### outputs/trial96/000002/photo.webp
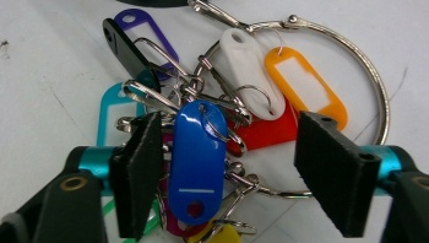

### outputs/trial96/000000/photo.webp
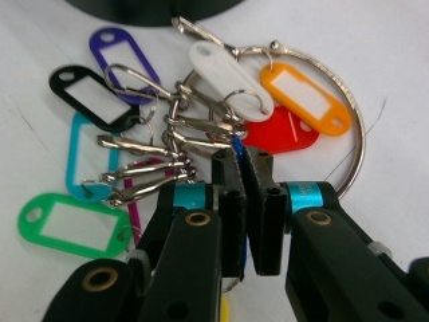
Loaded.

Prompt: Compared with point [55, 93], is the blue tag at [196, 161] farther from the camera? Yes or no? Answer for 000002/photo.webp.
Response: No.

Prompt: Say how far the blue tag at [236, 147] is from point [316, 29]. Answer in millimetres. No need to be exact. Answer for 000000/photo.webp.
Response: 89

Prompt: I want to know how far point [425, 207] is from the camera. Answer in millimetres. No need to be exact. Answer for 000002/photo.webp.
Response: 53

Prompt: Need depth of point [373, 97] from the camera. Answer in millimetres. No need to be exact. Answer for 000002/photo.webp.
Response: 125

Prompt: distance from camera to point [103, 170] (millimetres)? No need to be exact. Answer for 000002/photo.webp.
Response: 68

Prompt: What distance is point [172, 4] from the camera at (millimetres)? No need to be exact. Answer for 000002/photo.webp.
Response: 143

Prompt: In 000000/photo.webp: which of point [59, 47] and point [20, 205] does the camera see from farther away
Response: point [59, 47]

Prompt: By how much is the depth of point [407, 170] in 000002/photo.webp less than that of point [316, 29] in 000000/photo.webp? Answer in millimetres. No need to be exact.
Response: 85

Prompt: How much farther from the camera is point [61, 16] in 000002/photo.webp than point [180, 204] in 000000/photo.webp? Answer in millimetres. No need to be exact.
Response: 67

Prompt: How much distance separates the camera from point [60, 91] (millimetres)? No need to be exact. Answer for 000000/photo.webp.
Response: 133

